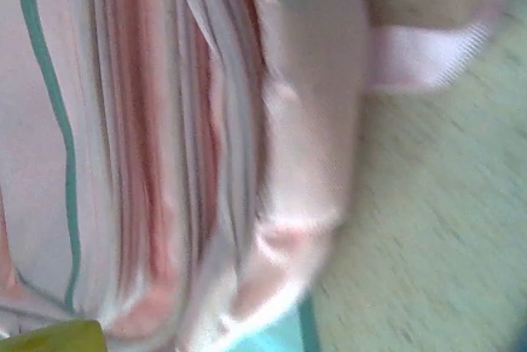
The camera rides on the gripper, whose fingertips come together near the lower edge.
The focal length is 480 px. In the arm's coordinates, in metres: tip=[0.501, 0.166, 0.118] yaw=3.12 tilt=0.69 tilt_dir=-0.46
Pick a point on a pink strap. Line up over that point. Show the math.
Pink strap: pixel (415, 59)
Where the gripper would land: (492, 217)
Gap right in the picture: about -0.029 m
Gap up in the picture: about 0.057 m
Picture right, in the arm's axes = (cos(yaw), sin(yaw)) = (cos(3.12), sin(3.12)) = (-1.000, 0.022)
Picture up, in the arm's axes = (-sin(yaw), cos(yaw)) = (-0.022, -1.000)
Move = gap right * picture right + gap up * picture up = -0.029 * (-1.000, 0.022) + 0.057 * (-0.022, -1.000) = (0.028, -0.058) m
New position = tip + move = (0.501, 0.166) + (0.028, -0.058) = (0.529, 0.108) m
Length of the move = sqrt(0.028^2 + (-0.058)^2) = 0.064 m
Lined up to begin with (within 0.02 m)? 0.064 >= 0.02, so no
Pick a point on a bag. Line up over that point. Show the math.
Bag: pixel (157, 53)
Where the gripper would land: (492, 217)
Gap right in the picture: about -0.103 m
Gap up in the picture: about 0.061 m
Picture right, in the arm's axes = (cos(yaw), sin(yaw)) = (cos(3.12), sin(3.12)) = (-1.000, 0.022)
Picture up, in the arm's axes = (-sin(yaw), cos(yaw)) = (-0.022, -1.000)
Move = gap right * picture right + gap up * picture up = -0.103 * (-1.000, 0.022) + 0.061 * (-0.022, -1.000) = (0.102, -0.063) m
New position = tip + move = (0.501, 0.166) + (0.102, -0.063) = (0.603, 0.103) m
Length of the move = sqrt(0.102^2 + (-0.063)^2) = 0.120 m
Lined up to begin with (within 0.02 m)? 0.120 >= 0.02, so no
